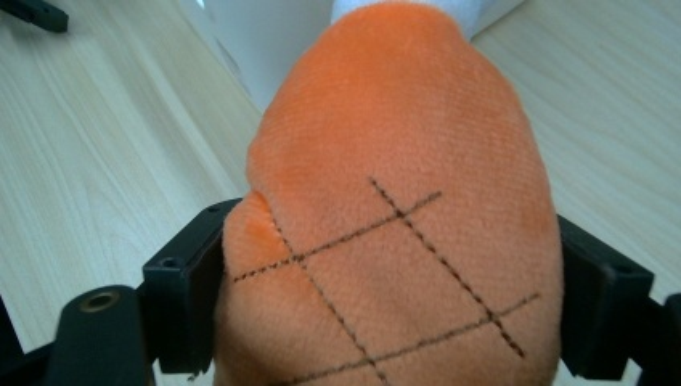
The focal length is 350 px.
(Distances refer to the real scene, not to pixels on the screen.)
**How distant is pixel (585, 103) from pixel (257, 351)?**
Roughly 27.7 cm

**Which one is closer to the lens, pixel (585, 103) or pixel (312, 28), in this image?**
Pixel (312, 28)

**Compute the depth of pixel (678, 248) in camera coordinates.**
Roughly 21.0 cm

**Need depth of pixel (524, 176) from the camera.**
Roughly 6.3 cm

